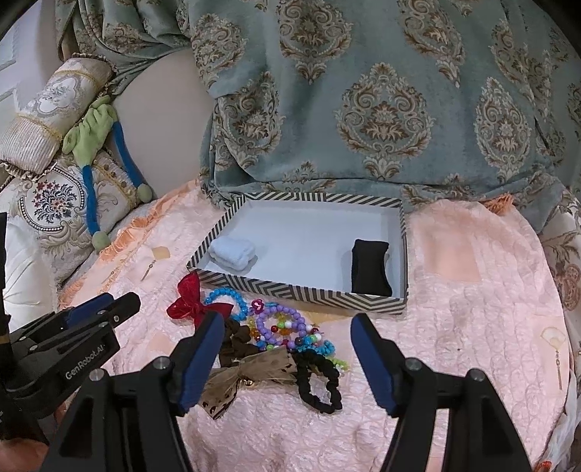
For this image, determine the depth of the spot at pixel <444, 228>. -> approximately 376 mm
How far away from the viewer does the spot at pixel <406, 141> sit? -> approximately 423 mm
I want to know how far the spot at pixel <225, 359> is from the camera. -> approximately 246 mm
How far is the spot at pixel <247, 86> to the spot at pixel <200, 83>? -> approximately 187 mm
